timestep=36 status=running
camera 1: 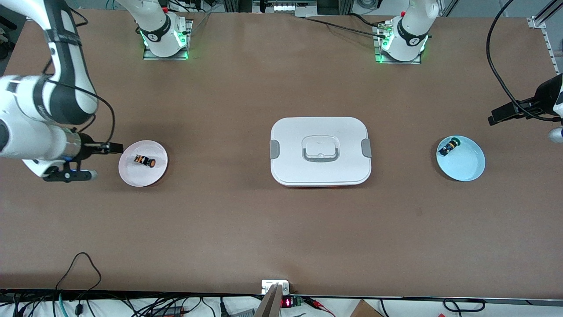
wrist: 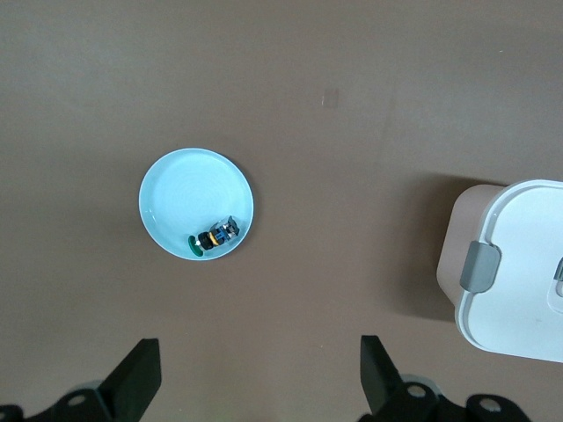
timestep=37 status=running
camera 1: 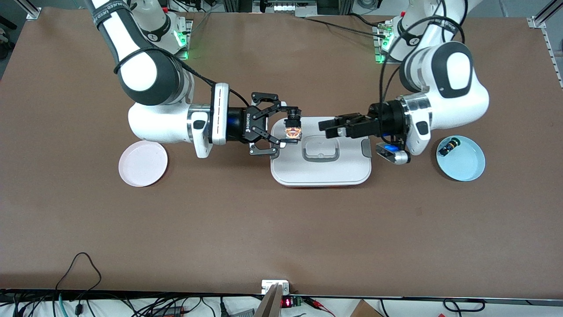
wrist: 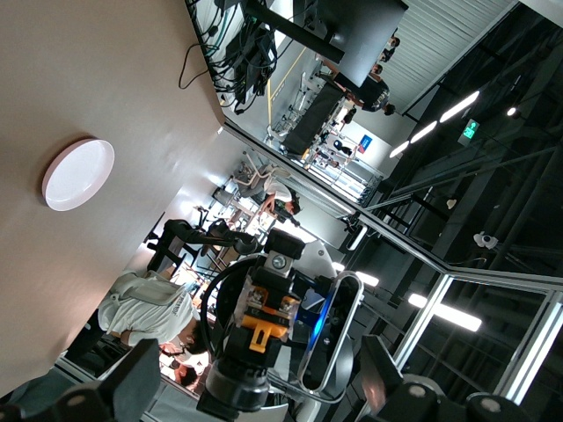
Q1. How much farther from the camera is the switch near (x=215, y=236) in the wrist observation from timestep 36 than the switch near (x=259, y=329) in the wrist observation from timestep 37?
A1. 23.3 cm.

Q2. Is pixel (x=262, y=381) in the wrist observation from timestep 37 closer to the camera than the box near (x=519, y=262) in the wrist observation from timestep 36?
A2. Yes.

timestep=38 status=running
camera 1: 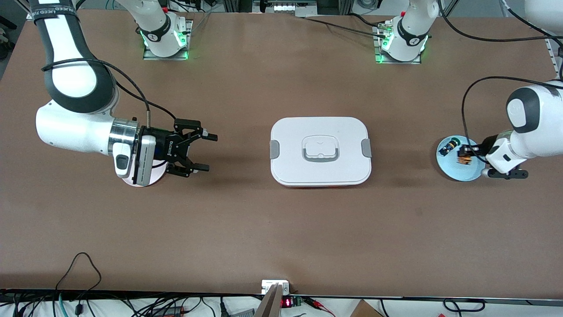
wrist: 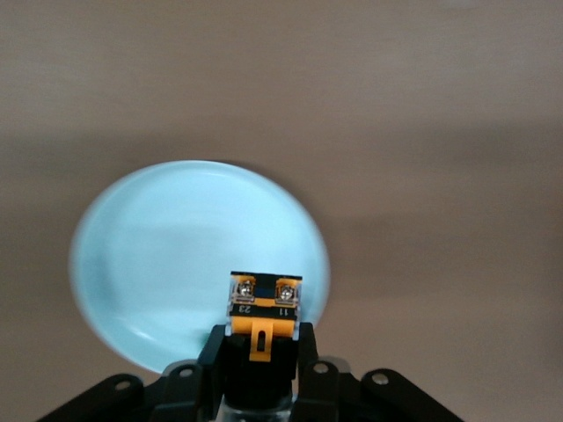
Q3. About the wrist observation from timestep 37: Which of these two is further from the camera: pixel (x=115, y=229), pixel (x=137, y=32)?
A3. Pixel (x=115, y=229).

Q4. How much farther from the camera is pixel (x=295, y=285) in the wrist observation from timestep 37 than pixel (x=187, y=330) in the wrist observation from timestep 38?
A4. 8.8 cm.

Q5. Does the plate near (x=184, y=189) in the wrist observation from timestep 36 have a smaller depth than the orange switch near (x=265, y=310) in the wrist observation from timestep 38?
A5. No.

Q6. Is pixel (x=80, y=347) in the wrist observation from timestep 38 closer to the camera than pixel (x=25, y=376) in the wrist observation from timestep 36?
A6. Yes.

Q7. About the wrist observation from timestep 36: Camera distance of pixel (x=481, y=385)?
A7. About 63.7 cm.

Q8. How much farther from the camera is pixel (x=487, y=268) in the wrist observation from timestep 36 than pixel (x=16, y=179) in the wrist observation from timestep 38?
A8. 17.3 cm.

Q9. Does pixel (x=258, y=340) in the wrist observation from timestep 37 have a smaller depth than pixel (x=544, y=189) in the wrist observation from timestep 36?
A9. Yes.

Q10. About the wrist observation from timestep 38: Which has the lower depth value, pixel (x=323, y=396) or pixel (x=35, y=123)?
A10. Pixel (x=323, y=396).

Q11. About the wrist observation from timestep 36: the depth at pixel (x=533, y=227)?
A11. About 40.7 cm.

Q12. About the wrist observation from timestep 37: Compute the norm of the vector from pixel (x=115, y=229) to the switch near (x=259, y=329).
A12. About 94.2 cm.

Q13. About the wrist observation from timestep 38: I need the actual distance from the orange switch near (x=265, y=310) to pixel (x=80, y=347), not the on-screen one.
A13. About 24.1 cm.

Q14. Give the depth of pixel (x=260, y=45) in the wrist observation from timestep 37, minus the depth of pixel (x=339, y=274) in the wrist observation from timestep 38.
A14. 86.3 cm.

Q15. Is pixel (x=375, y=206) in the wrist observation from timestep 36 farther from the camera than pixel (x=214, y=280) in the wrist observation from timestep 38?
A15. Yes.

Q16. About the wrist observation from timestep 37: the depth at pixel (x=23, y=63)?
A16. About 49.6 cm.

